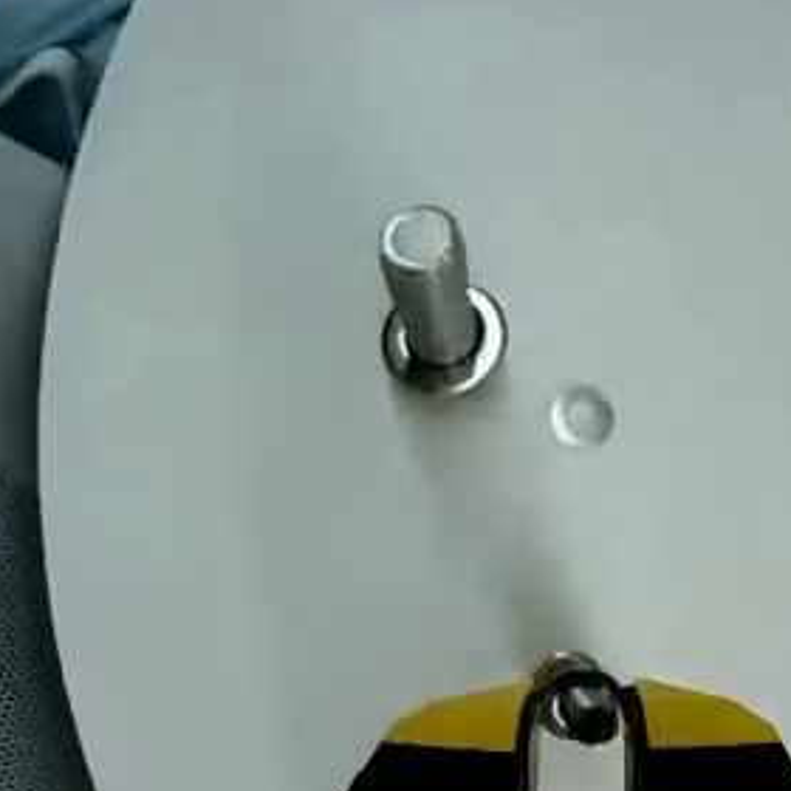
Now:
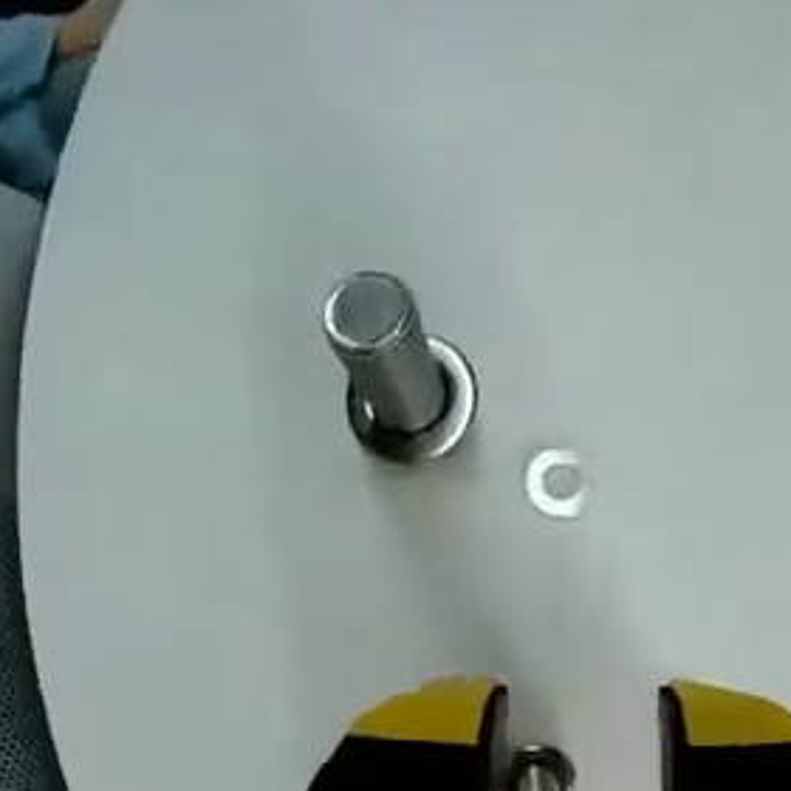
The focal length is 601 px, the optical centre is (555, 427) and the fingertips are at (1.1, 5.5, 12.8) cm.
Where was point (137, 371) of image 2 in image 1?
[164, 319]
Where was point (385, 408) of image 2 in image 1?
[422, 339]
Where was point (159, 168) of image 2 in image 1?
[188, 133]
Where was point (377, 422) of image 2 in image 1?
[412, 355]
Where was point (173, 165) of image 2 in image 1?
[203, 130]
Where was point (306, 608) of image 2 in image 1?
[333, 545]
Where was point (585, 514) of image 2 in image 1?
[607, 449]
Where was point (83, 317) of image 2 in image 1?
[110, 271]
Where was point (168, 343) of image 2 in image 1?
[197, 292]
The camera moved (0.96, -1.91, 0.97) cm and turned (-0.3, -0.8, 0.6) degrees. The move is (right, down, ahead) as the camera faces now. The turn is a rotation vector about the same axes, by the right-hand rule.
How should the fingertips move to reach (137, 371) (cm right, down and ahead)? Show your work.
In image 1: (164, 319)
Lens distortion: too large to triangulate
Estimated depth ≈ 17.9 cm
Right of the camera ≈ -15.2 cm
Down from the camera ≈ -2.0 cm
Offset = (right, down, depth) − fingertips = (-15.2, -2.0, 17.9) − (1.1, 5.5, 12.8) = (-16.3, -7.5, 5.1) cm
Would the fingertips close on that exact spot? no
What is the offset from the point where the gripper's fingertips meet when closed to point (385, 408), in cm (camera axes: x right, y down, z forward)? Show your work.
In image 1: (422, 339)
Lens distortion: small
With the camera's turn undone = (422, 339) rotated by (0.3, 0.8, -0.6) degrees = (430, 337)
Disparity in y = 337 − 408 = -71 px
Pixels from centre = 337 − 427 = -90 px
Depth = (focal length × move down − pixels from centre × move ahead) ÷ disparity = (601 × (-1.91) − (-90) × 0.97) ÷ (-71) = (-1147.91 − (-87.3)) ÷ (-71) = -1060.61 ÷ (-71) = 14.9 cm
Right of the camera = (x − centre x) × depth ÷ focal length = (385 − 555) × 14.9 ÷ 601 = -4.2 cm
Down from the camera = (y − centre y) × depth ÷ focal length = (408 − 427) × 14.9 ÷ 601 = -0.5 cm
Offset = (right, down, depth) − fingertips = (-4.2, -0.5, 14.9) − (1.1, 5.5, 12.8) = (-5.3, -6.0, 2.1) cm
Would the fingertips close on that exact spot? no
